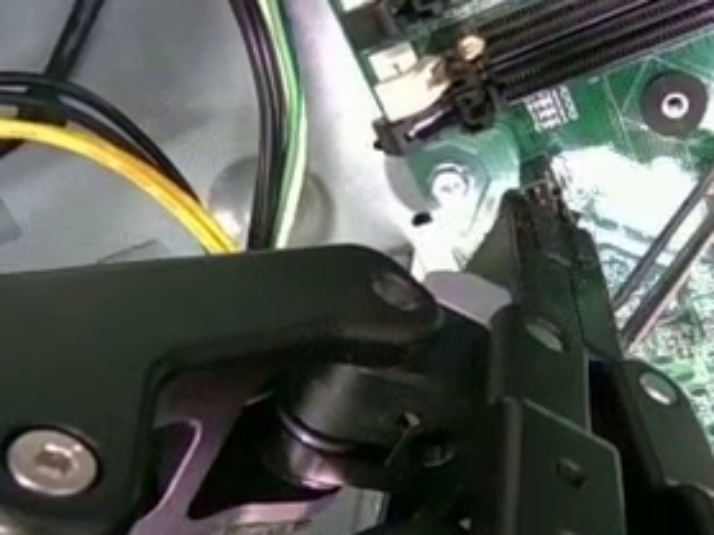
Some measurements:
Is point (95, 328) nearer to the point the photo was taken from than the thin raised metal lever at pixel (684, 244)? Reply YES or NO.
YES
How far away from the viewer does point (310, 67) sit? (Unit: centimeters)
19.5
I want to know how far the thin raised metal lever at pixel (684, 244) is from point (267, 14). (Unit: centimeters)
8.7
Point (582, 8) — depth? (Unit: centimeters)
17.1
